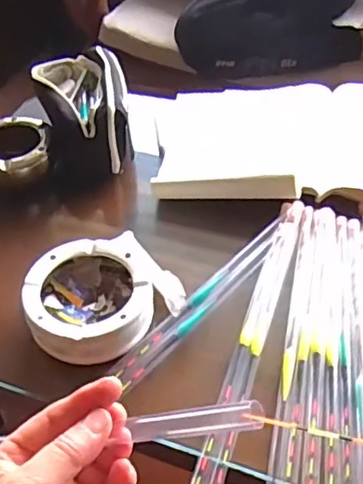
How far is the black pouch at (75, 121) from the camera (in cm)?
88.1
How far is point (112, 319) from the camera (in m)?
0.640
